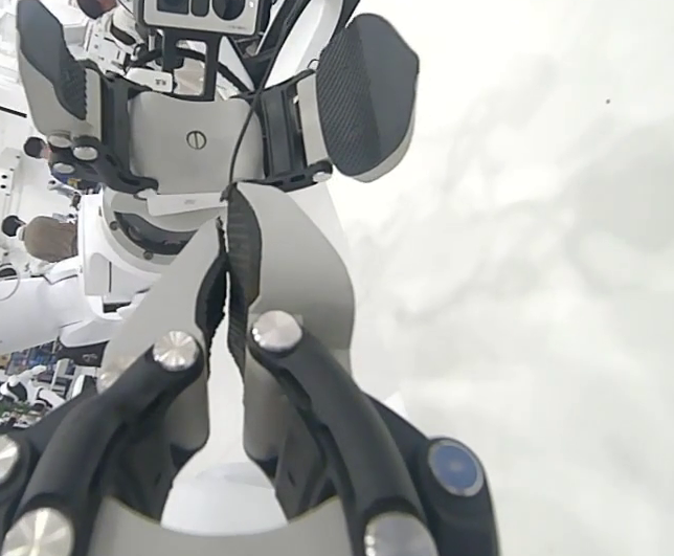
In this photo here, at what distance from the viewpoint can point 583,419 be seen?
0.24 metres

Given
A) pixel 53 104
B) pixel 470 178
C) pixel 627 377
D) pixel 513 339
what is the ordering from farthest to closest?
pixel 470 178 → pixel 513 339 → pixel 627 377 → pixel 53 104

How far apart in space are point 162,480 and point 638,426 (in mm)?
204

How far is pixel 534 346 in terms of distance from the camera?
0.875ft

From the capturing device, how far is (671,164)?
0.756ft

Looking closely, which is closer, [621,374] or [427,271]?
[621,374]

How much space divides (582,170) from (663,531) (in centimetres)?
15.5

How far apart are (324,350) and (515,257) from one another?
0.736 feet

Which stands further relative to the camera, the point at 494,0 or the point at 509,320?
the point at 494,0

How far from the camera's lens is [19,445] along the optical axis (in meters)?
0.07

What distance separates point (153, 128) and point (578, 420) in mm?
227

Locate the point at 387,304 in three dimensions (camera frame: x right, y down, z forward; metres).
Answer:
(0.035, 0.016, 0.367)

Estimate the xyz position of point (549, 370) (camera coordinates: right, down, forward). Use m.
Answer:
(0.098, 0.041, 0.258)

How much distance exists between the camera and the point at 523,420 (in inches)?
10.37

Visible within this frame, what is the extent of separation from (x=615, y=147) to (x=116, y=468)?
26.1 centimetres

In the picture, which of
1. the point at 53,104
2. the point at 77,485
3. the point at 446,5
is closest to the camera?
the point at 77,485

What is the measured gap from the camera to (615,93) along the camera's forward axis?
256 millimetres

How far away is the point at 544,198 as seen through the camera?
0.911 ft

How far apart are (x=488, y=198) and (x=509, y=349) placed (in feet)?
0.30

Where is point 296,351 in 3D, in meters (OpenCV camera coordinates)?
(-0.007, 0.012, 0.085)

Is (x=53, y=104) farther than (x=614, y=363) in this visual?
No

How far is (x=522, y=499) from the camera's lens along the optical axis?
0.838 feet

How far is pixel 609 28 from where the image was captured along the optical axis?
0.868 feet
